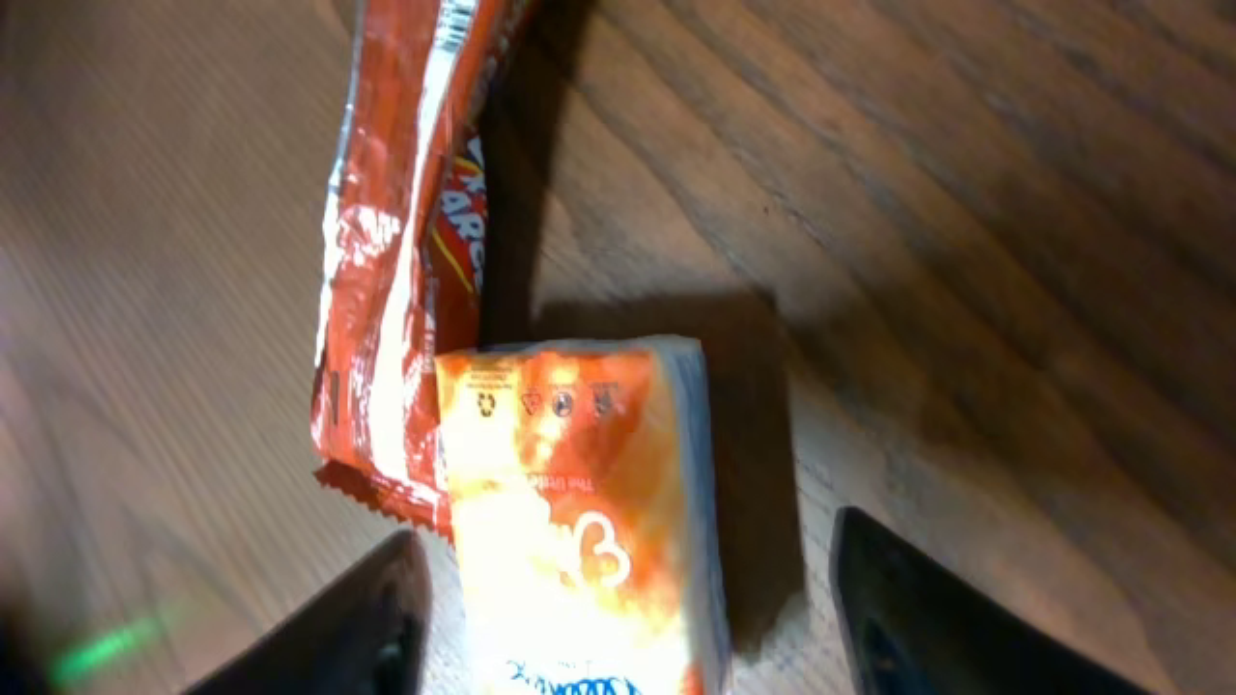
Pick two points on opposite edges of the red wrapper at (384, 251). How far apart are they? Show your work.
True span ~ 3.5 cm
Edges: (326, 243), (480, 266)
Span in pixels = sqrt((480 - 326)**2 + (266 - 243)**2) = 156 px
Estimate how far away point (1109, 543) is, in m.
0.101
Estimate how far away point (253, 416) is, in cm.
20.3
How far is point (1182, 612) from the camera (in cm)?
9.8
